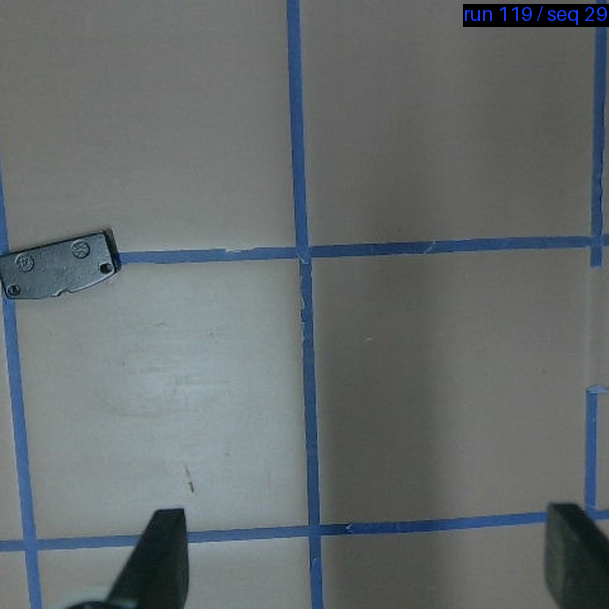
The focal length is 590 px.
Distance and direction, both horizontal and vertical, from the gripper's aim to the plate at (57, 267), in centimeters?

21.9 cm to the left, 5.4 cm up

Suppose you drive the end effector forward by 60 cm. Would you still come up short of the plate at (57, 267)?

No

